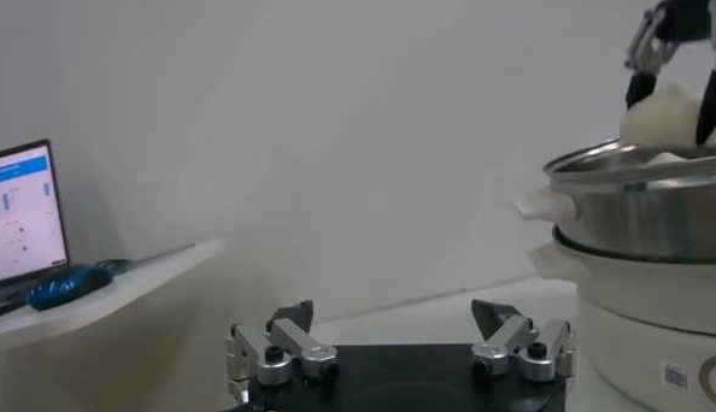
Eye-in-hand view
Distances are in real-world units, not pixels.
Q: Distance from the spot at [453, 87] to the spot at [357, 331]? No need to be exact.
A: Approximately 45 centimeters.
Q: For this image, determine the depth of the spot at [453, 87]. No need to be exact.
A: Approximately 67 centimeters.
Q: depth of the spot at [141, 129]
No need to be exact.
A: Approximately 78 centimeters.
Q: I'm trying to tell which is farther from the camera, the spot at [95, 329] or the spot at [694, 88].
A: The spot at [95, 329].
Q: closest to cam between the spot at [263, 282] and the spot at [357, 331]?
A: The spot at [357, 331].
